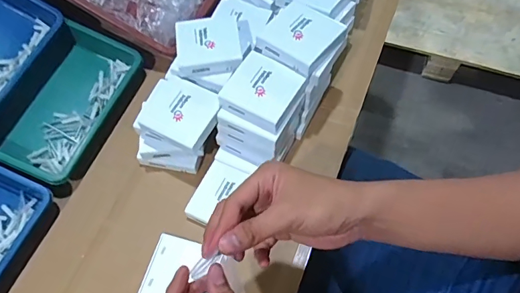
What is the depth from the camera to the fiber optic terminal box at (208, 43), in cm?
56.7
